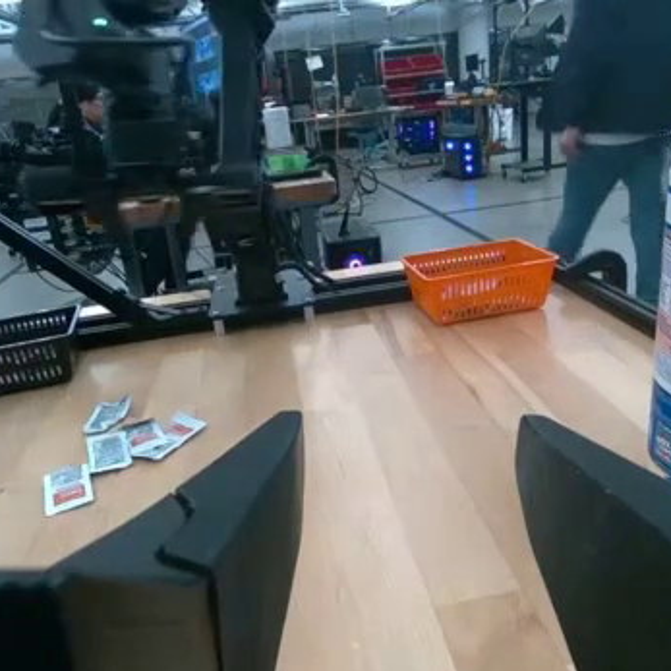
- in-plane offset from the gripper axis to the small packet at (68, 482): 22cm left, 20cm down
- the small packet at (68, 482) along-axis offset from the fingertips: 30cm
